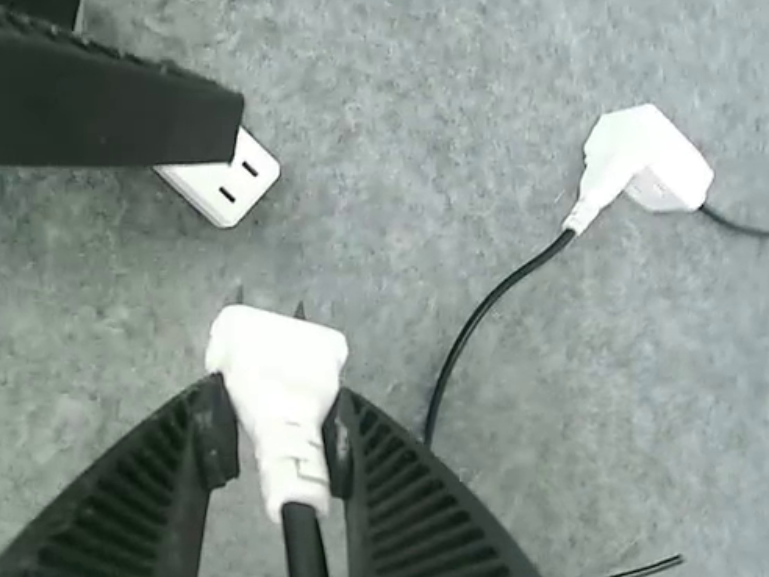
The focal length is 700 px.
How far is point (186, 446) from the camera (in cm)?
10.7
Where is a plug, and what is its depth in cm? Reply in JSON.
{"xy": [224, 191], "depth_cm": 24.3}
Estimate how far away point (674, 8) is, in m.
0.325
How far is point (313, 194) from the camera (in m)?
0.272
